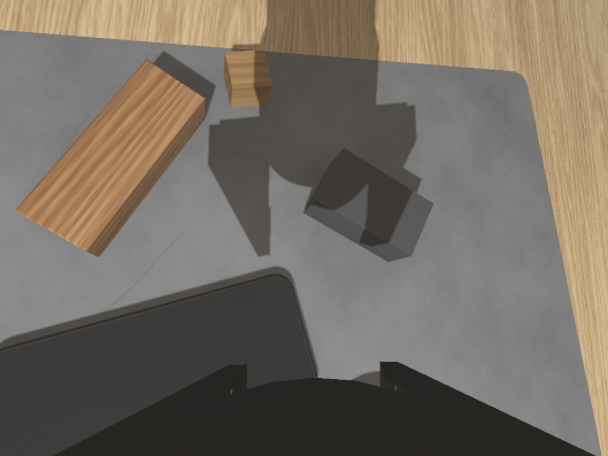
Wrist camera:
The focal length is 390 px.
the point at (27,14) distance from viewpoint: 9 in
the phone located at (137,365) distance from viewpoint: 8 in
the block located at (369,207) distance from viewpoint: 9 in
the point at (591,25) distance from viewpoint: 14 in
